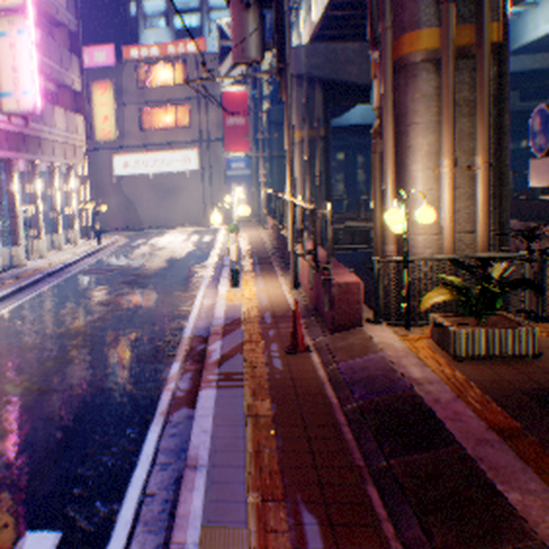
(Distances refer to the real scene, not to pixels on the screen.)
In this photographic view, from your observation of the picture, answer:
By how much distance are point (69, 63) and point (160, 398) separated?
1051 inches

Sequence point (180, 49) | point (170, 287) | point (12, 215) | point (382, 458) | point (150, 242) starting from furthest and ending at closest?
point (180, 49), point (150, 242), point (12, 215), point (170, 287), point (382, 458)

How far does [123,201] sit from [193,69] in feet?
34.5

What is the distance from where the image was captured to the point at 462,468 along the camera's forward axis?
19.5ft

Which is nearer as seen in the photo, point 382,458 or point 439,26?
point 382,458

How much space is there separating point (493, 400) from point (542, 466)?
1713 mm

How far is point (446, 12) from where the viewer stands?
35.9 ft

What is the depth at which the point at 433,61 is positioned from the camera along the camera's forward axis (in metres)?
11.4

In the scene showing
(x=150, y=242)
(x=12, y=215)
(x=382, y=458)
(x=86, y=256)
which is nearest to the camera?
(x=382, y=458)

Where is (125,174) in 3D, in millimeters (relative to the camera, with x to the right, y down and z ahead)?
(-10937, -7272, 43673)

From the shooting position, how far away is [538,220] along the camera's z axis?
2903 centimetres

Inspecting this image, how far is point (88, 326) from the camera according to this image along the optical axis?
13.5 metres

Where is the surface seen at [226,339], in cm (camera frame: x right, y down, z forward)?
(-94, 116, 1127)

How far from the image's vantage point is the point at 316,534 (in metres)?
5.15

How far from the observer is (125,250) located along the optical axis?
2984 cm

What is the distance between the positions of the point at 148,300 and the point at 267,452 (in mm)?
10324

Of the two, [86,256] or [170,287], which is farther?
[86,256]

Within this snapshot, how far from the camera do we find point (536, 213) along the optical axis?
29167mm

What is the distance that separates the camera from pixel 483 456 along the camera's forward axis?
20.0 ft

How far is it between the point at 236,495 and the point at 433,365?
163 inches

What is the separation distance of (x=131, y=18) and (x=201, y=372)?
67.9 metres

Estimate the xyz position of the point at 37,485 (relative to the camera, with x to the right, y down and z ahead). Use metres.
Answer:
(-2.48, 2.21, 6.17)

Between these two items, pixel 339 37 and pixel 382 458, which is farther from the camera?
pixel 339 37
